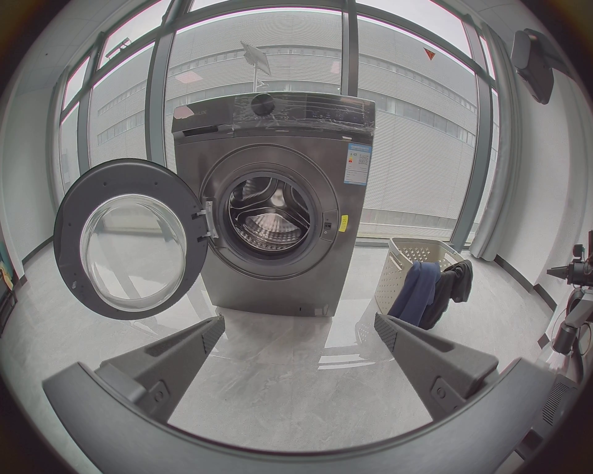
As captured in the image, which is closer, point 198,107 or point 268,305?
point 198,107

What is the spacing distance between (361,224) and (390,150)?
66.3 centimetres

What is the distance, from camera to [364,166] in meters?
0.399

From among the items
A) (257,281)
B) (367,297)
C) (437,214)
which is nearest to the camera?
(257,281)

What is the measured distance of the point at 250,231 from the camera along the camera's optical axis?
2.043 ft

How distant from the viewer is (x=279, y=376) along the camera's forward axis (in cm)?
46.3

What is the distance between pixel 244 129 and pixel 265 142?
0.225 feet

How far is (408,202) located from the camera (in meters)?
1.244

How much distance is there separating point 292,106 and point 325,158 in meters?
0.161

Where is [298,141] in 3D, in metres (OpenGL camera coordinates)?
(0.006, 0.247, -0.378)

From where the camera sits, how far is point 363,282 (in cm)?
93.9

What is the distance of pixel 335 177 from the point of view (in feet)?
1.377

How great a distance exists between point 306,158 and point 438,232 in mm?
1798

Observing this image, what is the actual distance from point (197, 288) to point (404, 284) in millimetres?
1019

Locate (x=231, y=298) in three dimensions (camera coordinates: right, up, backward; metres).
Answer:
(-0.287, -0.275, -0.662)

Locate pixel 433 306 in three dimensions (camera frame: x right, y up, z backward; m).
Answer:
(0.602, -0.307, -0.535)

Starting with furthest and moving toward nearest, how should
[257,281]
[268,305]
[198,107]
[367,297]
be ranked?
1. [367,297]
2. [268,305]
3. [257,281]
4. [198,107]

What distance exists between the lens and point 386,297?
68.2cm

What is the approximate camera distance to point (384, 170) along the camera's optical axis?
44.45 inches

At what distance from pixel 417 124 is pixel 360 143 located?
3.882ft

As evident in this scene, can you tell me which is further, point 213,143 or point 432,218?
point 432,218

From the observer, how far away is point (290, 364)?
19.93 inches

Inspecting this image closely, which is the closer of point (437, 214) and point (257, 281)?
point (257, 281)
